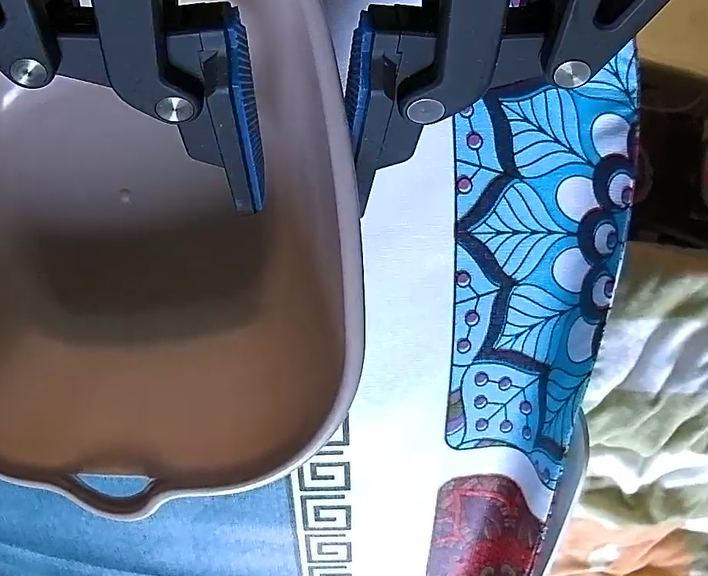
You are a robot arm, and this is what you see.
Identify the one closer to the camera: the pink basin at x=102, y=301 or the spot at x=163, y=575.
The pink basin at x=102, y=301
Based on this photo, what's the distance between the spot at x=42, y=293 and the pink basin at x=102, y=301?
Approx. 0.026 metres
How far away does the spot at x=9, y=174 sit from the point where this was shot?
Approx. 0.142 metres
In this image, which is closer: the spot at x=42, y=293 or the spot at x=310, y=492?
The spot at x=42, y=293
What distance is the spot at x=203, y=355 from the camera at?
Approx. 0.157 metres
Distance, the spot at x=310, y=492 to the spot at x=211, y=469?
Approx. 0.089 metres
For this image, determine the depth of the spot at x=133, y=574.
Approx. 0.227 metres
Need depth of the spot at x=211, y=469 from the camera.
Approx. 0.127 metres
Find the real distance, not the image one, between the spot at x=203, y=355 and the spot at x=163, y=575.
Approx. 0.167 metres
